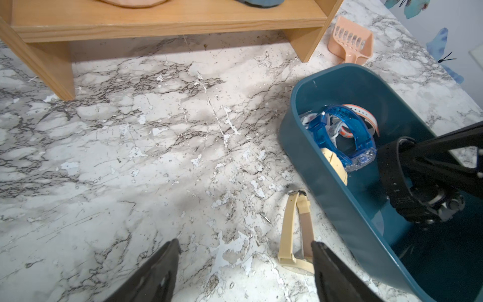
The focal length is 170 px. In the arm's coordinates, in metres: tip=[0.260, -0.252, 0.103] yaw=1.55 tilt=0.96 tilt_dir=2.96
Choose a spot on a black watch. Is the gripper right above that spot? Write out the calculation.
Black watch: at (392, 180)
Spot straight below the gripper: (224, 248)
Error right in the picture: about 0.160 m
Error up in the picture: about 0.057 m
Picture right, in the arm's axes = (cos(yaw), sin(yaw)) = (cos(1.55), sin(1.55)) = (0.021, 1.000)
Picture up, in the arm's axes = (-sin(yaw), cos(yaw)) = (-1.000, 0.021)
Move = error right * picture right + error up * picture up = 0.160 * (0.021, 1.000) + 0.057 * (-1.000, 0.021) = (-0.054, 0.161) m
Target = tip + move = (0.260, -0.252) + (-0.054, 0.161) = (0.206, -0.091) m
Length of the move = sqrt((-0.054)^2 + 0.161^2) = 0.170 m
Lined up (within 0.02 m)? 0.170 >= 0.02, so no
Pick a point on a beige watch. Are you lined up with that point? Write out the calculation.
Beige watch: at (292, 230)
Spot straight below the gripper: (224, 248)
Error right in the picture: about 0.064 m
Error up in the picture: about 0.015 m
Picture right, in the arm's axes = (cos(yaw), sin(yaw)) = (cos(1.55), sin(1.55)) = (0.021, 1.000)
Picture up, in the arm's axes = (-sin(yaw), cos(yaw)) = (-1.000, 0.021)
Move = error right * picture right + error up * picture up = 0.064 * (0.021, 1.000) + 0.015 * (-1.000, 0.021) = (-0.014, 0.064) m
Target = tip + move = (0.260, -0.252) + (-0.014, 0.064) = (0.246, -0.188) m
Length of the move = sqrt((-0.014)^2 + 0.064^2) = 0.066 m
Lined up (within 0.02 m)? 0.066 >= 0.02, so no
